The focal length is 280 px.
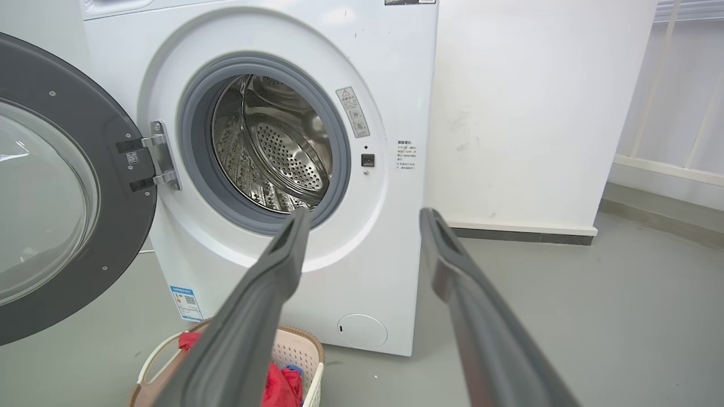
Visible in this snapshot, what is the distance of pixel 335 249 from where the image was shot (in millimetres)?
559

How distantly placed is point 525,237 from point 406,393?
78.6 cm

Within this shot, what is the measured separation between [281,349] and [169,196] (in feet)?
1.317

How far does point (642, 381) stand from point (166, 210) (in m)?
1.107

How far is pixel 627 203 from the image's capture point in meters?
1.220

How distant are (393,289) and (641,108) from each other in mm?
1474

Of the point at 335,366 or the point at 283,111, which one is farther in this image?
the point at 283,111

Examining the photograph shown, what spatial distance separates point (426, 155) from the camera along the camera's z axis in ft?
1.420

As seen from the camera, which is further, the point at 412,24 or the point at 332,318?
the point at 332,318

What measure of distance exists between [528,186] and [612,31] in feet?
1.694

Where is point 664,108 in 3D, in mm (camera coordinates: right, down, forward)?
(1315, -399, 1129)

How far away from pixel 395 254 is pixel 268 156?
0.590 metres

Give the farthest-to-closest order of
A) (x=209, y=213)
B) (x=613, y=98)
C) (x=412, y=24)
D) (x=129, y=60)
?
1. (x=613, y=98)
2. (x=209, y=213)
3. (x=129, y=60)
4. (x=412, y=24)

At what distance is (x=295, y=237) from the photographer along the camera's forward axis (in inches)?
3.75

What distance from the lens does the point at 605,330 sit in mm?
699

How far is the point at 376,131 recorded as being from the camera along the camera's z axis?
17.65 inches

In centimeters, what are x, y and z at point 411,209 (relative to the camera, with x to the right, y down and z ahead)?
(8.8, 1.4, 47.4)

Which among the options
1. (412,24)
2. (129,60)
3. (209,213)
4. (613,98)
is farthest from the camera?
(613,98)

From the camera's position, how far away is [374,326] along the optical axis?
611mm

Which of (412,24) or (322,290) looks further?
(322,290)

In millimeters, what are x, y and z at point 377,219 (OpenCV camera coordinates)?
(32, 32, 494)

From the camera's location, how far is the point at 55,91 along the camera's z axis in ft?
1.294

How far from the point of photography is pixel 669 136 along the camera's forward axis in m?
1.149
